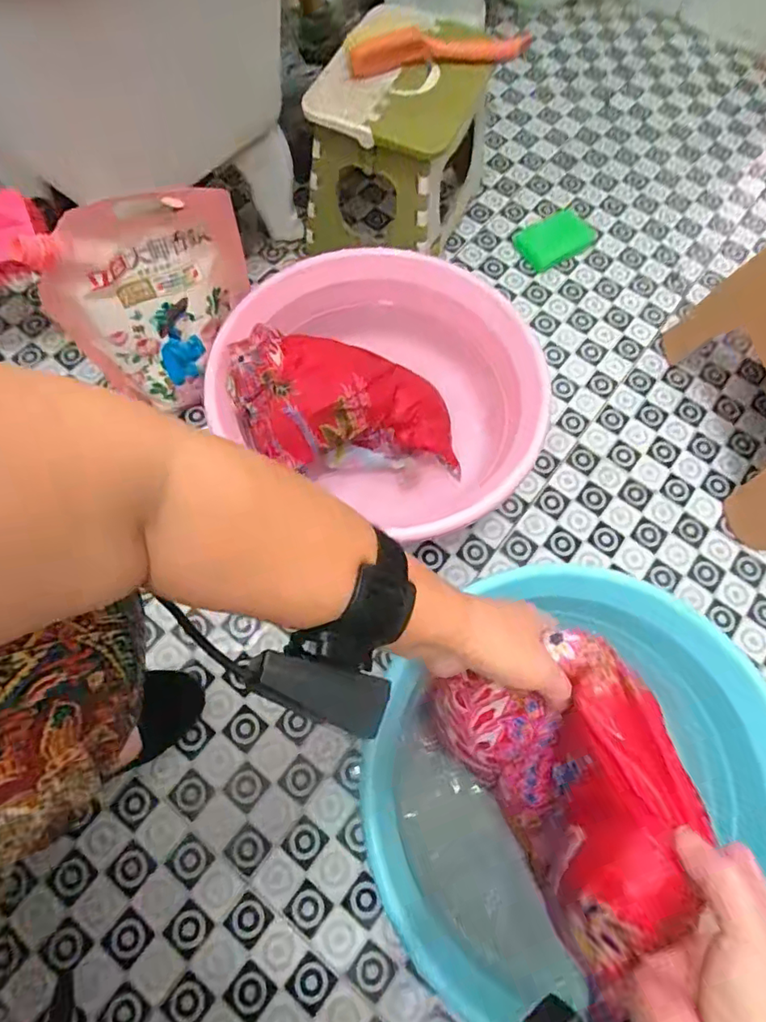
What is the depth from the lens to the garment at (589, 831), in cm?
34.0
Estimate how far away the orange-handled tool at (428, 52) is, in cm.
61.6
